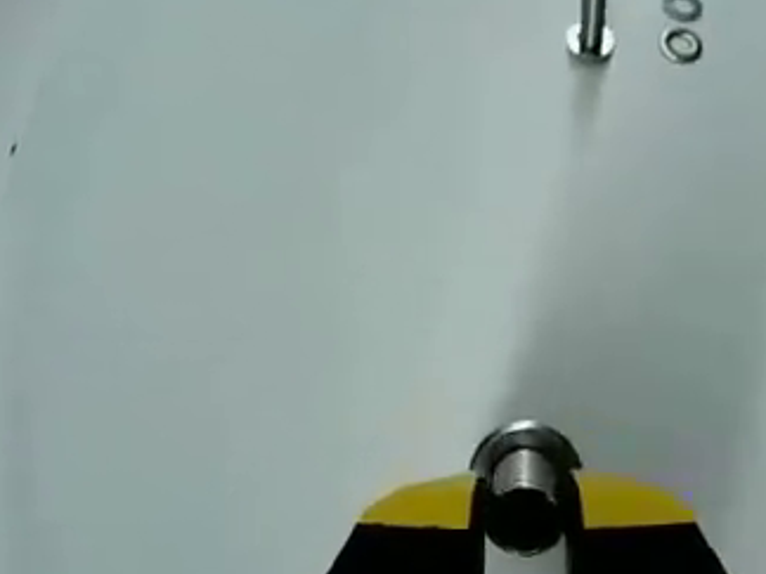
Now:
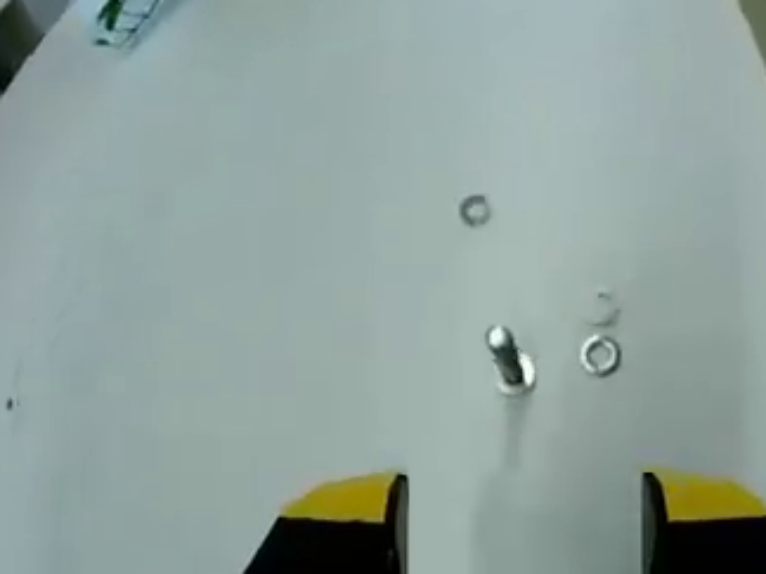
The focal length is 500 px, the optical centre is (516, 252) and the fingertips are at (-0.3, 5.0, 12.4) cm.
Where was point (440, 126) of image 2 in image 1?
out of view
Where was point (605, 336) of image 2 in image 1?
[685, 28]
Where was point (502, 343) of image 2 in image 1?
out of view
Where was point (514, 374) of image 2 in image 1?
[592, 39]
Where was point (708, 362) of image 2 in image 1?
out of view
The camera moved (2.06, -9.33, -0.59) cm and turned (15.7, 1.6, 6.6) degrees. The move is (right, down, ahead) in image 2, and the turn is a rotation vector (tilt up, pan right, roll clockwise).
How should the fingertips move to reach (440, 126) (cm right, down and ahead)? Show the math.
Same point in image 1: out of view, so can't triangulate
Estimated depth ~ 31.1 cm
Right of the camera ~ -4.8 cm
Down from the camera ~ -8.1 cm
Offset = (right, down, depth) - fingertips = (-4.8, -8.1, 31.1) - (-0.3, 5.0, 12.4) = (-4.5, -13.1, 18.7) cm
Between the fingers? no
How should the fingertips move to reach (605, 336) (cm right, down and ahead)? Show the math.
Same point in image 1: (685, 28)
Lens distortion: too large to triangulate
Estimated depth ~ 23.6 cm
Right of the camera = (x - centre x) * depth / focal length = (605 - 516) * 23.6 / 500 = 4.2 cm
Down from the camera = (y - centre y) * depth / focal length = (336 - 252) * 23.6 / 500 = 4.0 cm
Offset = (right, down, depth) - fingertips = (4.2, 4.0, 23.6) - (-0.3, 5.0, 12.4) = (4.5, -1.0, 11.2) cm
Between the fingers? no
